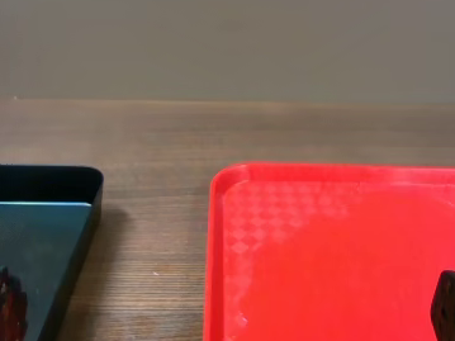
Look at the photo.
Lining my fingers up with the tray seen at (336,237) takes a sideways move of 95 mm right.
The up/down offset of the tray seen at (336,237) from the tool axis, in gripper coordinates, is 159 mm down.
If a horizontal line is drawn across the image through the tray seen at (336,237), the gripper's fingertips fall below it.
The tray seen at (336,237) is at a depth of 366 mm.
